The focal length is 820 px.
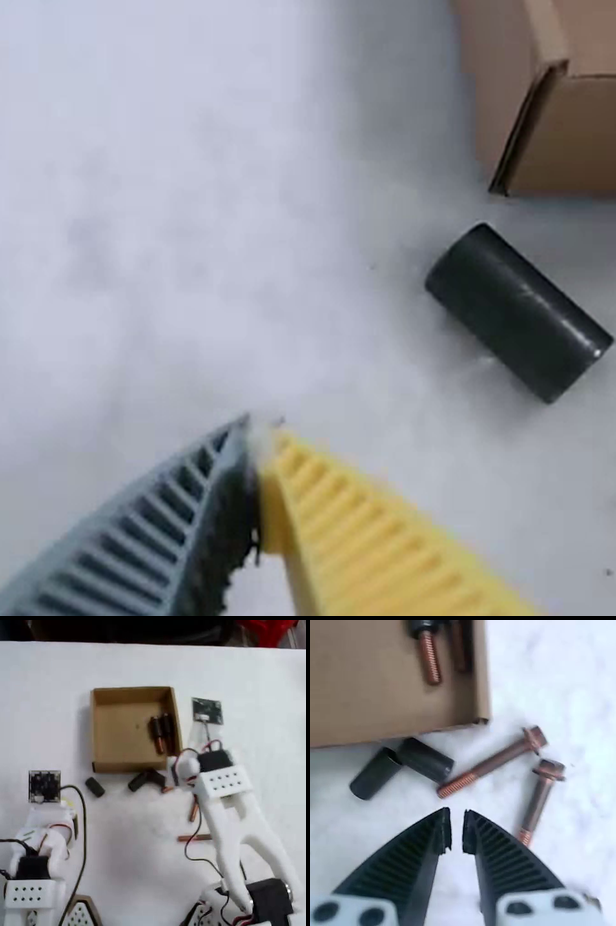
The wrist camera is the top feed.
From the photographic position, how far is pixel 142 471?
0.168 metres

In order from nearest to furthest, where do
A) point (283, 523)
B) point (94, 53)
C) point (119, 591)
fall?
point (119, 591)
point (283, 523)
point (94, 53)

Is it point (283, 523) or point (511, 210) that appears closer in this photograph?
point (283, 523)

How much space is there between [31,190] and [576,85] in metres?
0.124

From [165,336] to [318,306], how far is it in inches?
1.34

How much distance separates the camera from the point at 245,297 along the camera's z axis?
0.598 ft

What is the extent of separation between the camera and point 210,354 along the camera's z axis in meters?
0.177

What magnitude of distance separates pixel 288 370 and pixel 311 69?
80 millimetres

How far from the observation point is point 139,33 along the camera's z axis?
0.212m

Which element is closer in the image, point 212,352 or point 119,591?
point 119,591

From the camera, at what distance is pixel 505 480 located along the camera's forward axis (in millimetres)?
165

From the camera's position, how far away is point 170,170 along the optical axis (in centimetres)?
19.6

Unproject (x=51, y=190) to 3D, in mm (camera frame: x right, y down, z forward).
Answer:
(-61, -28, 195)

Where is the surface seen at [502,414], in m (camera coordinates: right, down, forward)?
(0.040, 0.022, 0.170)

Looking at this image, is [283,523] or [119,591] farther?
[283,523]

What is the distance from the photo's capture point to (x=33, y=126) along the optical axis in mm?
202

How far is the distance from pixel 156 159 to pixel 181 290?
0.118 ft

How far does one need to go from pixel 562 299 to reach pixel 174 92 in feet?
0.352

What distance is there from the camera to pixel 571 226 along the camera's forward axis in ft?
0.612

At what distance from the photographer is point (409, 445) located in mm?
169

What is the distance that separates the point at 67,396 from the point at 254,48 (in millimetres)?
99

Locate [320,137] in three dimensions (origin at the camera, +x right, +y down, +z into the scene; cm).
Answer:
(0.3, -4.1, 19.8)

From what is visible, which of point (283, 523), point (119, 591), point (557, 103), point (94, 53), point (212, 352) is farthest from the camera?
point (94, 53)
